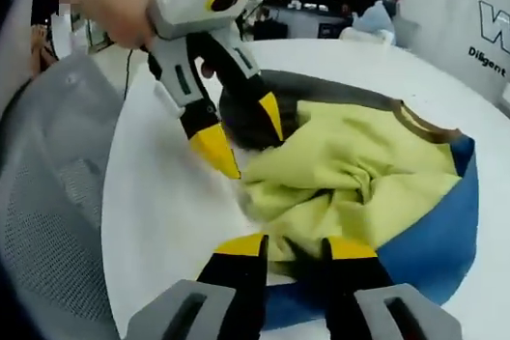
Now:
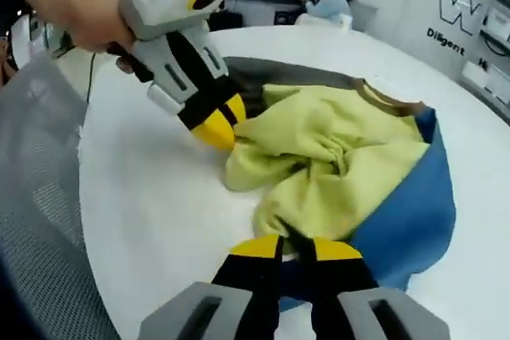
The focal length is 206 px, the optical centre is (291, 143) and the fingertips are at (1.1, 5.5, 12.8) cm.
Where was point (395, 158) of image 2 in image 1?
[422, 190]
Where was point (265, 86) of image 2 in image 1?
[299, 102]
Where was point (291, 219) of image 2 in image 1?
[301, 241]
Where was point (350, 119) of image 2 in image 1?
[381, 143]
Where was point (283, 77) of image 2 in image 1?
[317, 94]
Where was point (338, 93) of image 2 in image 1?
[373, 114]
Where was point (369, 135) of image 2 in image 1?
[399, 163]
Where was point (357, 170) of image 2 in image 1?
[380, 199]
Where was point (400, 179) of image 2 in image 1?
[423, 212]
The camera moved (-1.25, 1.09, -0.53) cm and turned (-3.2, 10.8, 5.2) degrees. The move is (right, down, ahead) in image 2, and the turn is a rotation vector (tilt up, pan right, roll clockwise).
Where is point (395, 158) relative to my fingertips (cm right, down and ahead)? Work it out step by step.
In image 1: (422, 190)
Lens distortion: too large to triangulate
Estimated depth ≈ 15.0 cm
Right of the camera ≈ 8.3 cm
Down from the camera ≈ 1.2 cm
Offset = (right, down, depth) - fingertips = (8.3, 1.2, 15.0) - (1.1, 5.5, 12.8) = (7.2, -4.3, 2.2) cm
Is that point where the fingertips would close? no
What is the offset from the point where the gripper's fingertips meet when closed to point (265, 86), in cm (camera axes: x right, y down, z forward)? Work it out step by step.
In image 1: (299, 102)
Lens distortion: too large to triangulate
Estimated depth ≈ 27.5 cm
Right of the camera ≈ -3.7 cm
Down from the camera ≈ -7.9 cm
Offset = (right, down, depth) - fingertips = (-3.7, -7.9, 27.5) - (1.1, 5.5, 12.8) = (-4.8, -13.4, 14.7) cm
Is that point where the fingertips would close? no
